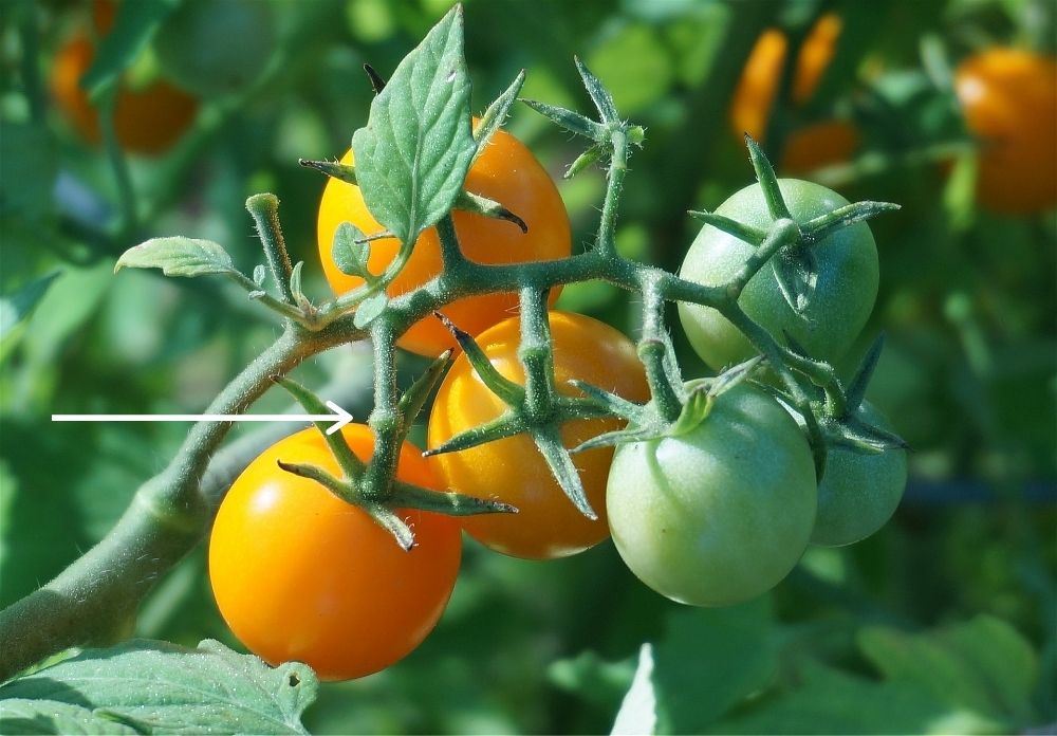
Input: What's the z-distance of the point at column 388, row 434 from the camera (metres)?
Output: approximately 0.217 metres
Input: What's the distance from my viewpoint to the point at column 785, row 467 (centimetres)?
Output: approximately 21.1 centimetres
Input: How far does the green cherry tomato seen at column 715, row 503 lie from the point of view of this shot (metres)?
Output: approximately 0.210 metres
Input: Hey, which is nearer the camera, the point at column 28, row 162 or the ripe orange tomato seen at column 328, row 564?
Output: the ripe orange tomato seen at column 328, row 564
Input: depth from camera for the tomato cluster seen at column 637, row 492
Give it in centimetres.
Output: approximately 21.2 centimetres
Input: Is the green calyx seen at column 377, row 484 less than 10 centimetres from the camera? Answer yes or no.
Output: no
